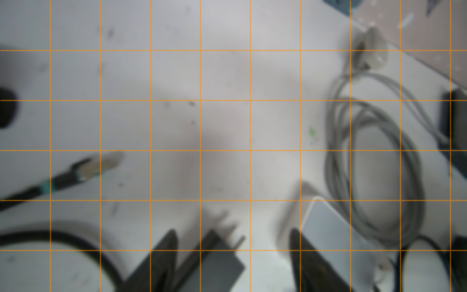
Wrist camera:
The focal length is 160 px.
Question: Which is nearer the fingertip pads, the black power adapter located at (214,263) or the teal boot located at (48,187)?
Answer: the black power adapter

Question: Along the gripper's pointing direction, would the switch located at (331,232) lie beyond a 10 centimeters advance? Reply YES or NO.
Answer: NO

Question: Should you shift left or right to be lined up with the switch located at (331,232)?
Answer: right

